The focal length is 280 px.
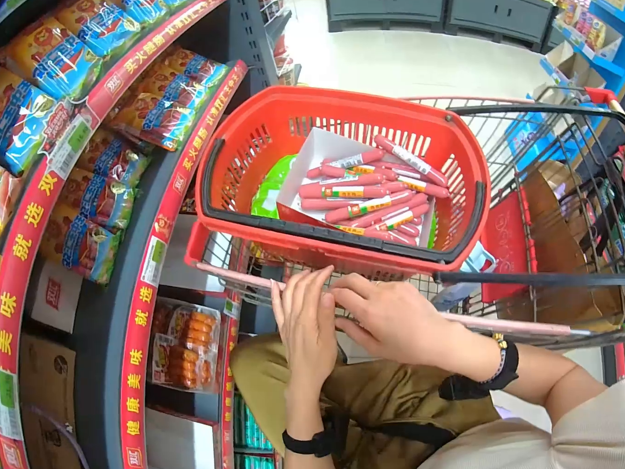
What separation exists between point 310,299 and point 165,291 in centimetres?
79.9

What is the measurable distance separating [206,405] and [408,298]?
1.894 feet

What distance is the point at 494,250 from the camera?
51.6 centimetres

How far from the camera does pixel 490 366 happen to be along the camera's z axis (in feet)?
0.763

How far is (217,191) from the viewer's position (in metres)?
0.478

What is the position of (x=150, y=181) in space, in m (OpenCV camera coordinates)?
(-0.333, -0.108, 0.504)

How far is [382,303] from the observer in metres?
0.271

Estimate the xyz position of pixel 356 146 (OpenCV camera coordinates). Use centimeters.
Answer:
(8.7, -18.6, 57.2)

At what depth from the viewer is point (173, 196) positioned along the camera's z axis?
0.482 meters

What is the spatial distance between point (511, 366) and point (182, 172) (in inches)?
24.04

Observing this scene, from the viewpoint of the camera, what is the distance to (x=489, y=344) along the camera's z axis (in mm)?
245

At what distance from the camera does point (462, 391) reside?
26.7cm

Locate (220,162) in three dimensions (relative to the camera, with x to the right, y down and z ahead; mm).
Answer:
(-167, -127, 478)

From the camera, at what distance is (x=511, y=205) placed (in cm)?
48.8

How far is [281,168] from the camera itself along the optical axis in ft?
2.104
